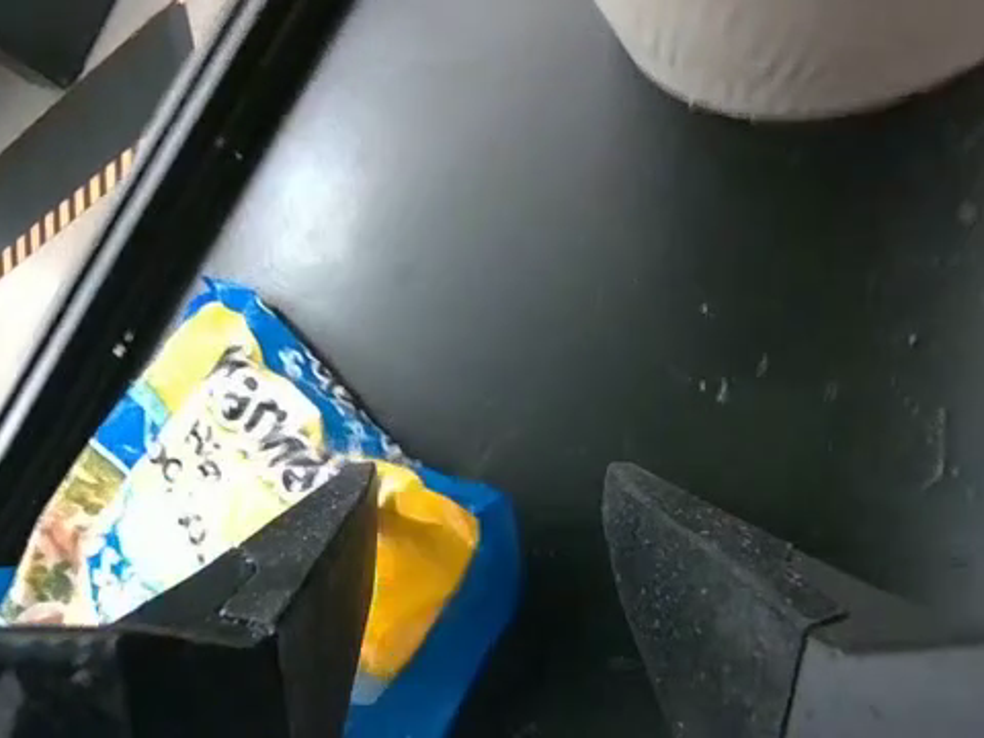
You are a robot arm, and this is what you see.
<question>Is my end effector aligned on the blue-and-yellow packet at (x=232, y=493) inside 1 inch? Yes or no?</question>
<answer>no</answer>
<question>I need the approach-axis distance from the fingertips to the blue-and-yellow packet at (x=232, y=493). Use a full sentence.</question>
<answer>The forward offset of the blue-and-yellow packet at (x=232, y=493) from the gripper's fingertips along the approach axis is 1.0 inches.</answer>
